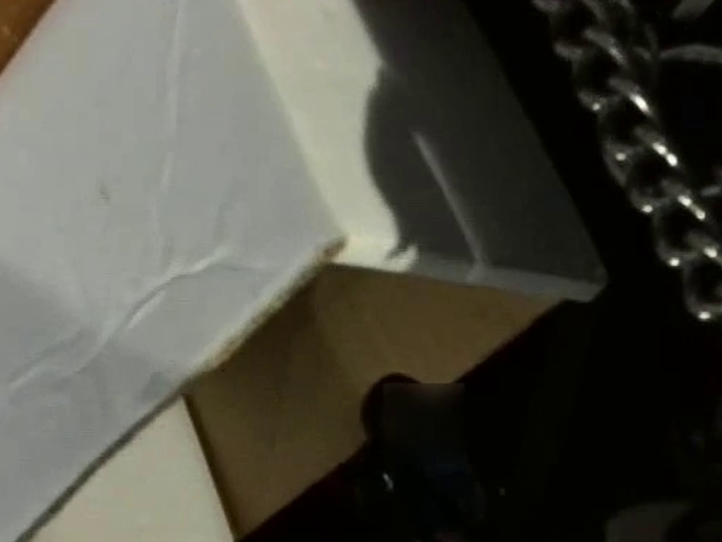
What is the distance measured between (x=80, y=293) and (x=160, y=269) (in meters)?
0.024

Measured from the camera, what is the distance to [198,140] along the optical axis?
18.8cm

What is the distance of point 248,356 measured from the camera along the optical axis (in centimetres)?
29.8

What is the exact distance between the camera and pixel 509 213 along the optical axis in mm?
206

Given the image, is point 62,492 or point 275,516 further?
point 275,516

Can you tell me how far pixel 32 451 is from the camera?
0.216 m

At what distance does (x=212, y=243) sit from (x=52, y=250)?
0.158 feet

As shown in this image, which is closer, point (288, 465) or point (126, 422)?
point (126, 422)

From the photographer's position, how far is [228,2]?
0.185 metres

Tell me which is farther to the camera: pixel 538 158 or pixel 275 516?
pixel 275 516

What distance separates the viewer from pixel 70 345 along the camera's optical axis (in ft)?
0.690

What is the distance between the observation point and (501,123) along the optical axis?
0.739 ft

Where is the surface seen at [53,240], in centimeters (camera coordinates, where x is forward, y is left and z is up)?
(21.7, 5.8, 0.5)

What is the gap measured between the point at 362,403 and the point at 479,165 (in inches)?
3.46

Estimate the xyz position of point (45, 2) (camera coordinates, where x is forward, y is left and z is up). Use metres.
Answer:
(0.220, 0.059, 0.051)

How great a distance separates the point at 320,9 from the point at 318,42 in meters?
0.010

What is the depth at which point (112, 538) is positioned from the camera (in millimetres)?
274

